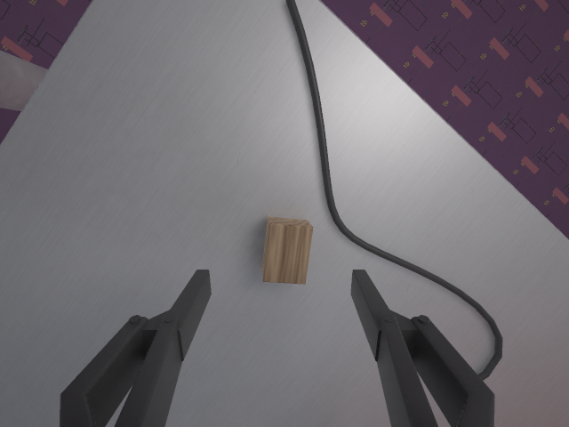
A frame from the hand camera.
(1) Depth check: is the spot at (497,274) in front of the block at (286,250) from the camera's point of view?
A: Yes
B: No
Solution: B: No
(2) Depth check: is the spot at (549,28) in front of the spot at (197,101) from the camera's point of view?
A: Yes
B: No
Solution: B: No
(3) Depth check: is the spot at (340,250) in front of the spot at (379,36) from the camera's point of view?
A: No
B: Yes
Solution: B: Yes
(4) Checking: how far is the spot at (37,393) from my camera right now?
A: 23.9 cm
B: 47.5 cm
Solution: A: 23.9 cm
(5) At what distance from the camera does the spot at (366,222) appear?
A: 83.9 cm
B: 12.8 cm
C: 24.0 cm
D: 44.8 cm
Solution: C: 24.0 cm
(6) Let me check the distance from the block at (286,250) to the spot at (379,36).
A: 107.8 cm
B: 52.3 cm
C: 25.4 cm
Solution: A: 107.8 cm
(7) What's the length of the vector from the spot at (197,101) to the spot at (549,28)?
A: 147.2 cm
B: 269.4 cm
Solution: A: 147.2 cm
